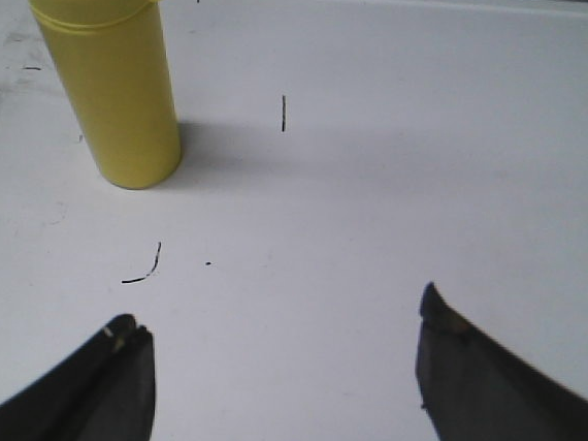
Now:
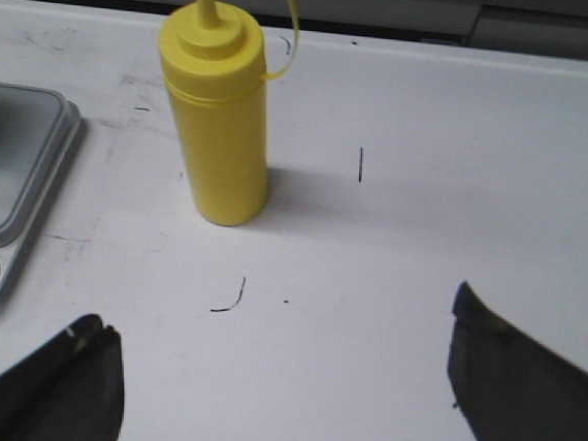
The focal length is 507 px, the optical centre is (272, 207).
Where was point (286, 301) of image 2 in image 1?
[208, 263]
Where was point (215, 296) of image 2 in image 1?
[126, 266]
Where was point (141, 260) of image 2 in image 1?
[38, 235]
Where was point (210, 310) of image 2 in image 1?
[122, 281]
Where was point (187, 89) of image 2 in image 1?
[54, 11]
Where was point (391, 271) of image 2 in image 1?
[321, 221]
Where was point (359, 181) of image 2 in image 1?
[283, 130]
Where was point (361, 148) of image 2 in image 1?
[284, 96]
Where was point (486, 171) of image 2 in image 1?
[413, 112]
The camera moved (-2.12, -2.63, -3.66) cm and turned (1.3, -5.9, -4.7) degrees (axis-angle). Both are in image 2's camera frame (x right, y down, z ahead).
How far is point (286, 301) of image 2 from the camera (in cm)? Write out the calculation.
Match in image 1: (208, 263)
Lens distortion: small
Corrected for the turn = (208, 263) rotated by (-1.3, 5.9, 4.7) degrees = (256, 271)
Disparity in x = 256 − 286 = -30 px
Pixels from centre = 256 − 272 = -16 px
Depth = (focal length × move right − pixels from centre × move ahead) ÷ disparity = (507 × (-2.12) − (-16) × (-3.66)) ÷ (-30) = (-1074.84 − 58.56) ÷ (-30) = -1133.4 ÷ (-30) = 37.8 cm
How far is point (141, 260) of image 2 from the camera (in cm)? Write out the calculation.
Match in image 1: (38, 235)
Lens distortion: small
Corrected for the turn = (38, 235) rotated by (-1.3, 5.9, 4.7) degrees = (97, 229)
Disparity in x = 97 − 141 = -44 px
Pixels from centre = 97 − 272 = -175 px
Depth = (focal length × move right − pixels from centre × move ahead) ÷ disparity = (507 × (-2.12) − (-175) × (-3.66)) ÷ (-44) = (-1074.84 − 640.5) ÷ (-44) = -1715.34 ÷ (-44) = 39.0 cm
